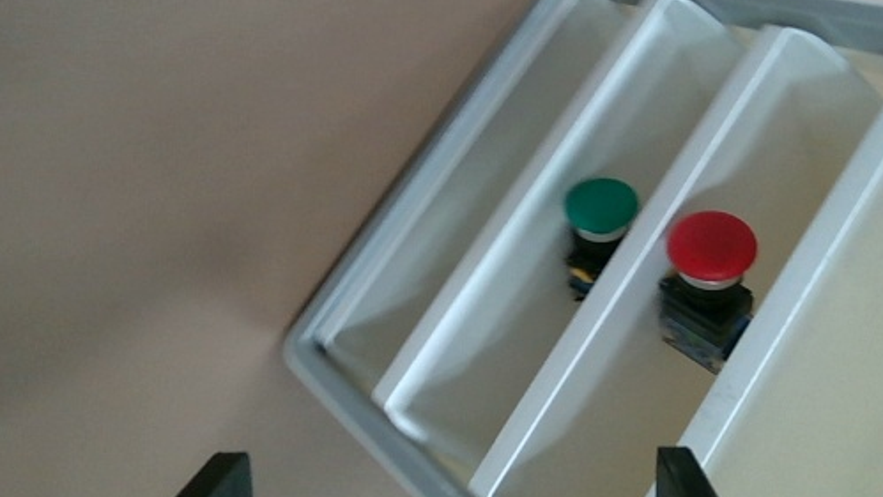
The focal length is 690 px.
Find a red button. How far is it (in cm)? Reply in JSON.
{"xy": [714, 246], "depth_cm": 29.8}
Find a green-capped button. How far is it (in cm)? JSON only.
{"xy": [604, 202], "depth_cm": 36.2}
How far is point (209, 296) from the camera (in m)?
0.34
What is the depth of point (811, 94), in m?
0.34
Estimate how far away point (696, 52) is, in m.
0.36
